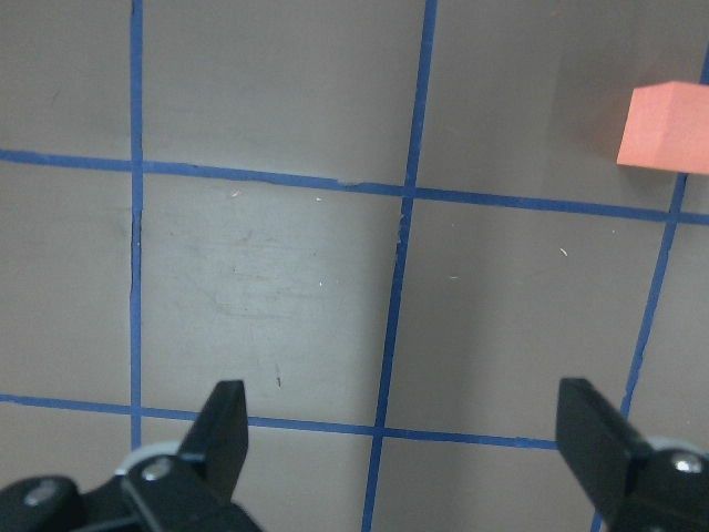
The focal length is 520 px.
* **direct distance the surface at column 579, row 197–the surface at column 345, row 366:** 26.6 cm
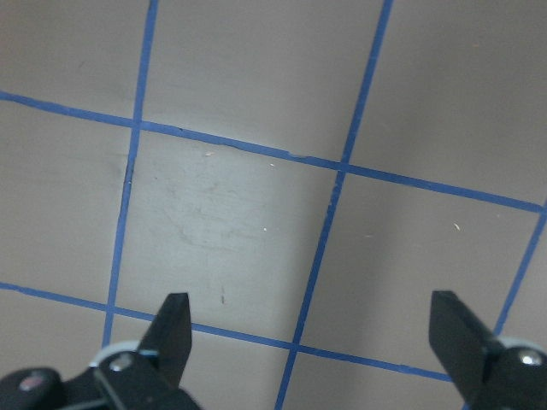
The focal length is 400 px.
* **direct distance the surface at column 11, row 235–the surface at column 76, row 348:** 16.6 cm
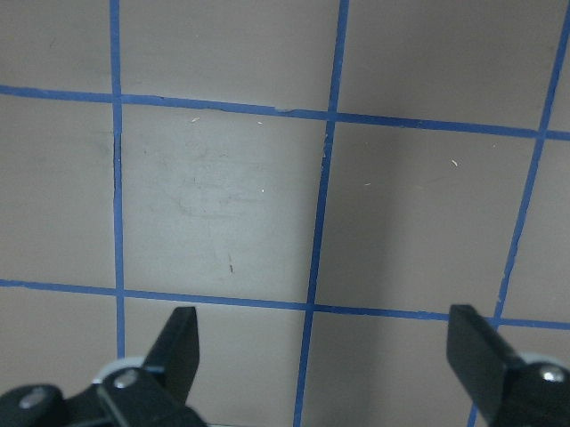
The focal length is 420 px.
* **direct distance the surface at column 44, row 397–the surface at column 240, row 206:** 40.4 cm
